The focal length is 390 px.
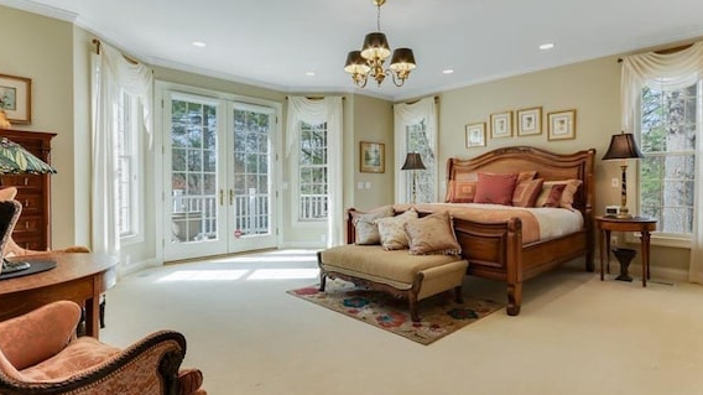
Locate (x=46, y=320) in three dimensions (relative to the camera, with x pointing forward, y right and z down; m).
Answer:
(1.51, -1.14, 0.46)

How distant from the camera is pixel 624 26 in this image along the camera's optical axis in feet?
12.6

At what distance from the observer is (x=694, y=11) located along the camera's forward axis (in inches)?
138

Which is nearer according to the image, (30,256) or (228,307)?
(30,256)

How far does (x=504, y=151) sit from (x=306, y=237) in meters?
3.37

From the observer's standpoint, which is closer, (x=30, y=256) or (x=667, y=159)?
(x=30, y=256)

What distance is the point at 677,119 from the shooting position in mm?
4204

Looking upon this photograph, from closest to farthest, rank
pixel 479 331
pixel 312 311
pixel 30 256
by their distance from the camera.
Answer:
1. pixel 30 256
2. pixel 479 331
3. pixel 312 311

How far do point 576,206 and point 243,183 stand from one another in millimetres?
4613

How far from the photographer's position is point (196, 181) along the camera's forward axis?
5.63m

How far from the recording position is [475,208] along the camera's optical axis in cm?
390

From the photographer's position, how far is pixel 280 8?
352 centimetres

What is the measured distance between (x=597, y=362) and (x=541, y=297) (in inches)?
55.2

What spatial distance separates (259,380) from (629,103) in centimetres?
475

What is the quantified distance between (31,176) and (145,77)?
1963 millimetres

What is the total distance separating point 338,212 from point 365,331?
12.1 feet

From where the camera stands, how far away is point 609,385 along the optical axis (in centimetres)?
204

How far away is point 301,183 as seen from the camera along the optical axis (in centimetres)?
659

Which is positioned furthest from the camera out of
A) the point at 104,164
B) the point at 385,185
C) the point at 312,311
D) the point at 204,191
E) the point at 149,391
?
the point at 385,185

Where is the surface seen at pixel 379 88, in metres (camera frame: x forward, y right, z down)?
(6.36, 0.46, -1.76)

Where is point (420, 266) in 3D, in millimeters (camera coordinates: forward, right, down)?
(3102, 547, 550)

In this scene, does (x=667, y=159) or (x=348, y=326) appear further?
(x=667, y=159)

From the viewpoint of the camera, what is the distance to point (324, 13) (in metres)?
3.59
